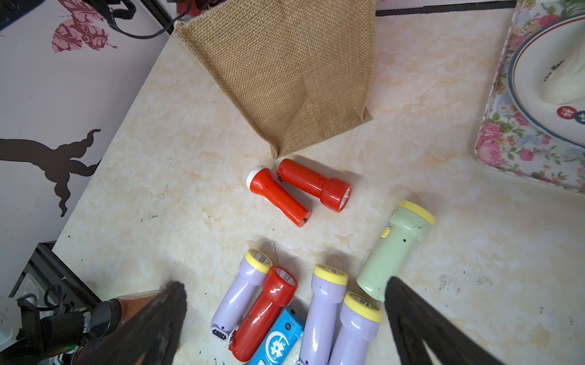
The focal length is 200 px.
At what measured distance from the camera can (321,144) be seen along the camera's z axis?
1.235ft

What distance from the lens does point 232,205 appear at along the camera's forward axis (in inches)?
15.62

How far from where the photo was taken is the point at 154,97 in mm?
595

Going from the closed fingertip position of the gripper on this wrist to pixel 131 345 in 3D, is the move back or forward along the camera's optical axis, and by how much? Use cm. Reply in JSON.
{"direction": "back", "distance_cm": 3.3}

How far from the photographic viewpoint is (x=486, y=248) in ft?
0.846

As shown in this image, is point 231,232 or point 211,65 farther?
point 231,232

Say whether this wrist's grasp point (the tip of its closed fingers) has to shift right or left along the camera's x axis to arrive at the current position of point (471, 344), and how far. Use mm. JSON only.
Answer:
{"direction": "right", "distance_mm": 54}

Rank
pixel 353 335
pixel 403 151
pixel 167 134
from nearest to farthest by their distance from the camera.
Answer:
1. pixel 353 335
2. pixel 403 151
3. pixel 167 134

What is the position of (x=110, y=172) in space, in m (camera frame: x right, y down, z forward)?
(-0.471, -0.008, 0.552)

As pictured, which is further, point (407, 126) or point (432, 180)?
point (407, 126)

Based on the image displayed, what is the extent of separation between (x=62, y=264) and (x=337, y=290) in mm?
663

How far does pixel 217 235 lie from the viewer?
387 millimetres

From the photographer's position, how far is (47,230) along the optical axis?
1.857ft

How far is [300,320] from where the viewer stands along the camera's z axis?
0.287m

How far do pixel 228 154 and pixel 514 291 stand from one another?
46.9 cm

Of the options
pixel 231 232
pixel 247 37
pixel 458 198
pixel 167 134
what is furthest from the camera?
pixel 167 134

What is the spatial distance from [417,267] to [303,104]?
0.266 m

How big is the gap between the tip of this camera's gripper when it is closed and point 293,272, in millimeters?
247

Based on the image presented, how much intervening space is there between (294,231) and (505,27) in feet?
1.531

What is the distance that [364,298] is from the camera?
0.277m

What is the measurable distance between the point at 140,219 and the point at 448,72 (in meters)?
0.662

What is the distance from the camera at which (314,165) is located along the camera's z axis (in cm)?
36.8

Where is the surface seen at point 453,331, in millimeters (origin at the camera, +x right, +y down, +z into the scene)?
(53, 45, 64)

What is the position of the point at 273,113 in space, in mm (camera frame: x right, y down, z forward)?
(-16, -83, 295)

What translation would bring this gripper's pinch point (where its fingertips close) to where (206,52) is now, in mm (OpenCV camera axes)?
(-80, -166, 111)

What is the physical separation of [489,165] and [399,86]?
17.5 cm

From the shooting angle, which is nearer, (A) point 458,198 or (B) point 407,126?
(A) point 458,198
